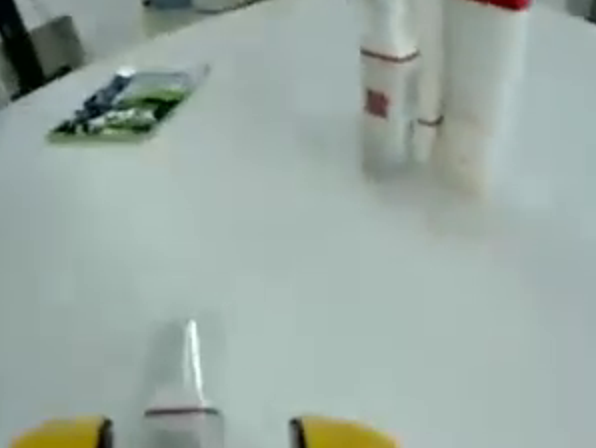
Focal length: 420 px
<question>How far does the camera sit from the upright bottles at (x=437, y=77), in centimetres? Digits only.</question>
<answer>23.0</answer>
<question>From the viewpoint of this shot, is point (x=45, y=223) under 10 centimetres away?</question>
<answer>No</answer>
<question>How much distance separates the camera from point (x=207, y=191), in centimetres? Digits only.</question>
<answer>26.0</answer>
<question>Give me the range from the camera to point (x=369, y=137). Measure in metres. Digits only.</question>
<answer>0.250</answer>
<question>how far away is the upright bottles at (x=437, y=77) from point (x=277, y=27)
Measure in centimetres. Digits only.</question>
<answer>37.0</answer>
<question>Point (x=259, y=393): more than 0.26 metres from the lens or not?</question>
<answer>No</answer>
